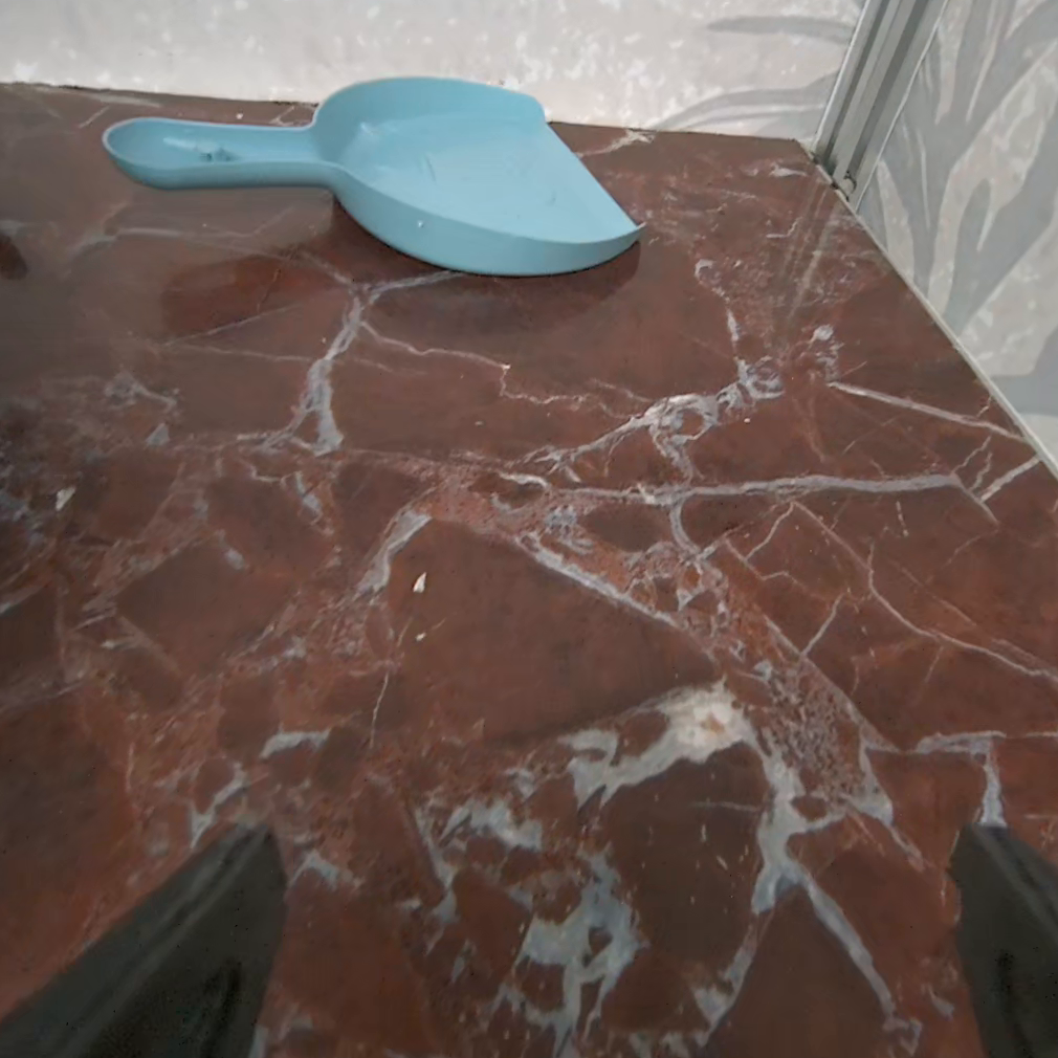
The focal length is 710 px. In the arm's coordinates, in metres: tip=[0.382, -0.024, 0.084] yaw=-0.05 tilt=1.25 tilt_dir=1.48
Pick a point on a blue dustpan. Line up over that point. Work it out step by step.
Blue dustpan: pixel (459, 177)
Spot straight below the gripper: (572, 978)
Offset right in the image ≈ -0.073 m
Offset up in the image ≈ 0.287 m
Image right, in the arm's axes = (cos(yaw), sin(yaw)) = (cos(-0.05), sin(-0.05)) = (0.999, -0.050)
Image up, in the arm's axes = (-sin(yaw), cos(yaw)) = (0.050, 0.999)
Move = offset right × image right + offset up × image up = -0.073 × (0.999, -0.050) + 0.287 × (0.050, 0.999) = (-0.059, 0.290) m
New position = tip + move = (0.382, -0.024) + (-0.059, 0.290) = (0.323, 0.266) m
Distance to move = √((-0.059)² + 0.290²) = 0.296 m
Lined up to begin with (within 0.02 m)? 0.296 ≥ 0.02, so no
